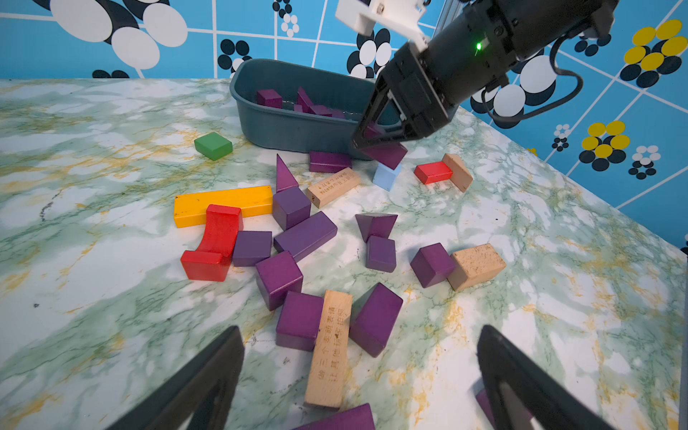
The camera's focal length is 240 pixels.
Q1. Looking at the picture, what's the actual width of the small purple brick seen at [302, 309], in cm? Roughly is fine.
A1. 3 cm

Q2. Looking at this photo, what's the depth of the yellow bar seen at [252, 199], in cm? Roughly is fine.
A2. 26 cm

